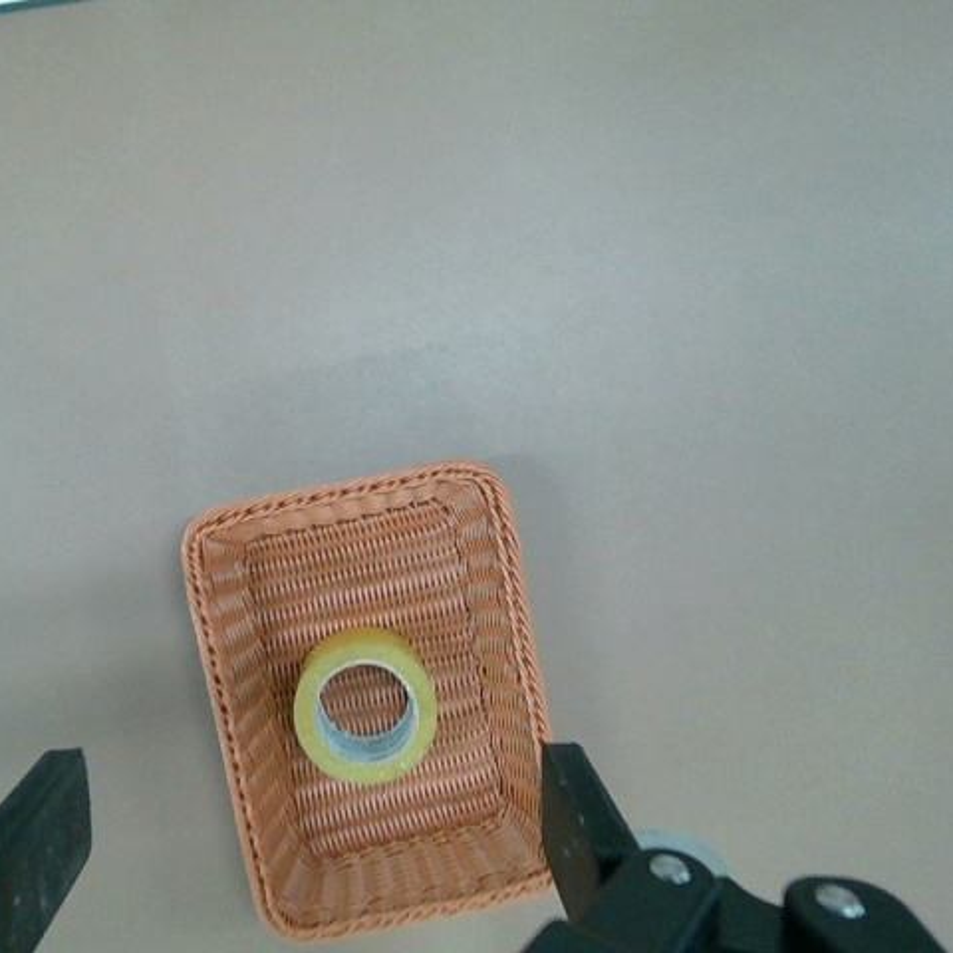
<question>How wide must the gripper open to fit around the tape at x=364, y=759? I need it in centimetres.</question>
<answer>10.7 centimetres</answer>
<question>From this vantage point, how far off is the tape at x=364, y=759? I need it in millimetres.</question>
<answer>598 millimetres</answer>
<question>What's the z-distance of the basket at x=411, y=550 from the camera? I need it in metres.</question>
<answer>0.622 metres</answer>
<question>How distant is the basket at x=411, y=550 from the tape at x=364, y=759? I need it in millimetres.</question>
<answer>167 millimetres</answer>
